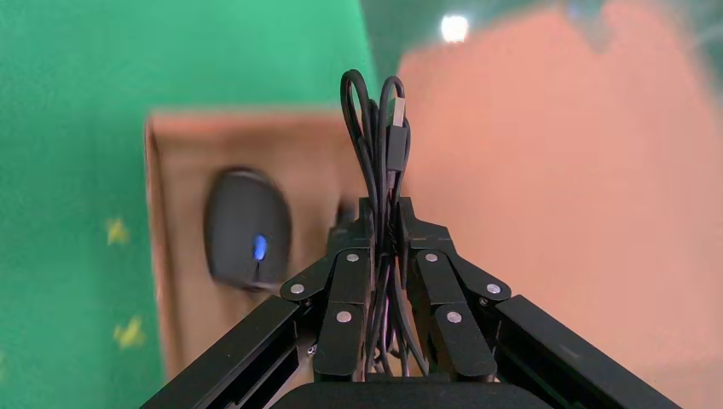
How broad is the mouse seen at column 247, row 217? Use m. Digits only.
0.066
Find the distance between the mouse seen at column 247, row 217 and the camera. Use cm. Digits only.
29.5
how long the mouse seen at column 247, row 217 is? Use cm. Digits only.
9.7
